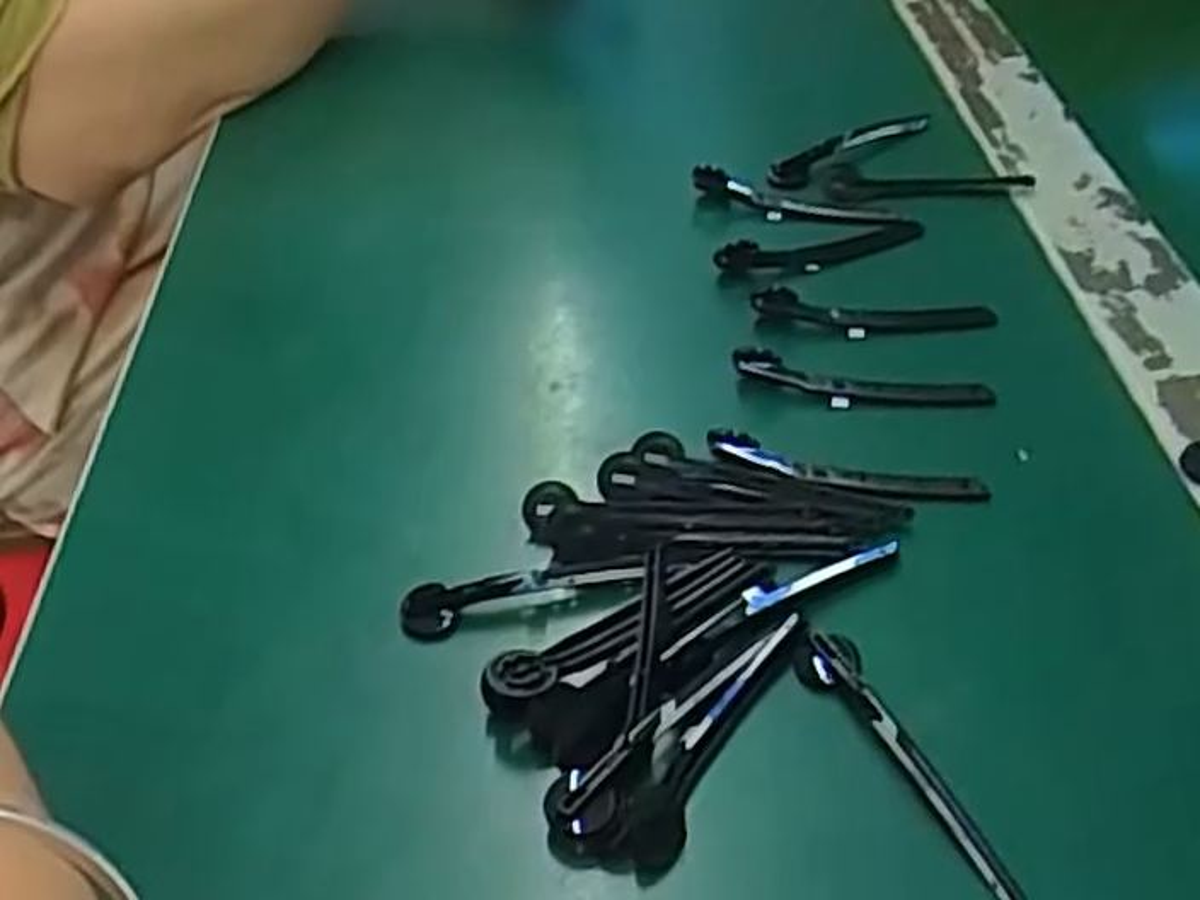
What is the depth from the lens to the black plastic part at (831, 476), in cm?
32.0
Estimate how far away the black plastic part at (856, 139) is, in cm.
45.1
